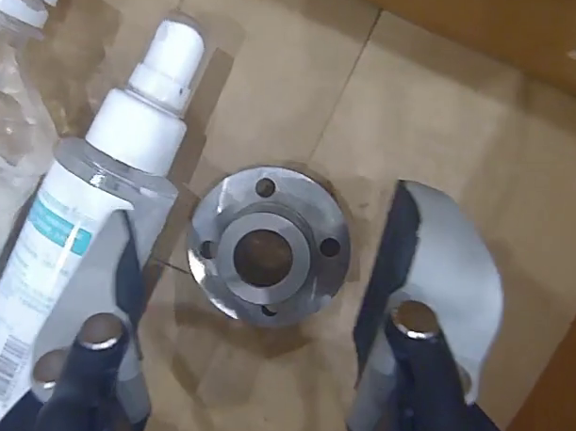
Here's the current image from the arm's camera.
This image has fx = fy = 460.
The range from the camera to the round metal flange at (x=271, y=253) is 6.0 inches.
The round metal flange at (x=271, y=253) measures 2.1 inches across.
